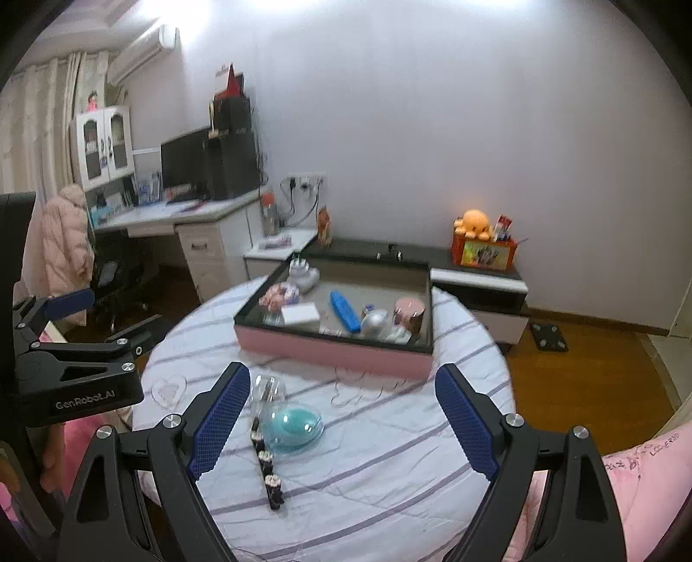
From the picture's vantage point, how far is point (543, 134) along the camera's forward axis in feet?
2.98

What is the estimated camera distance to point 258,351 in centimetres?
37.9

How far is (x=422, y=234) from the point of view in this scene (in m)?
1.43

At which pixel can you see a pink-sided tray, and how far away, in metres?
(337, 352), 0.337 metres

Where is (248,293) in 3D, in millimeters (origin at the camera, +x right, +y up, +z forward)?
(-186, 5, 516)

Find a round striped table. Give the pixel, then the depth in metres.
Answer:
(389,466), 0.229 metres

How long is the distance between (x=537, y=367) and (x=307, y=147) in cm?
176.0

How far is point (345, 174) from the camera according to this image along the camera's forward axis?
1.36 m

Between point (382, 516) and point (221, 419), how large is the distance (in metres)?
0.21

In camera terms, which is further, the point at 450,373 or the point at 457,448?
the point at 457,448

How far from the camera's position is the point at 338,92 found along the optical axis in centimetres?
110.6

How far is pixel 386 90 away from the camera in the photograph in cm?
104.8

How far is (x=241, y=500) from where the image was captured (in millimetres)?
193

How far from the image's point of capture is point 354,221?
1497 millimetres

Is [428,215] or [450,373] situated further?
[428,215]

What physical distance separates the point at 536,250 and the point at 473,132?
0.77m

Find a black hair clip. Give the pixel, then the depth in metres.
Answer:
(266, 465), 0.219 metres

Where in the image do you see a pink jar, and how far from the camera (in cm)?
(409, 311), 36.0 cm

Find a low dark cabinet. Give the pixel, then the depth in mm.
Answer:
(475,276), 1157 mm

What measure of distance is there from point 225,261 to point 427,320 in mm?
1113

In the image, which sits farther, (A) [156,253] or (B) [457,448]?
(A) [156,253]

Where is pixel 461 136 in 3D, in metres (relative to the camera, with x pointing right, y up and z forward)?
(0.617, 0.815, 1.085)

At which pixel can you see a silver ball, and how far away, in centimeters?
[375,322], 34.9 centimeters
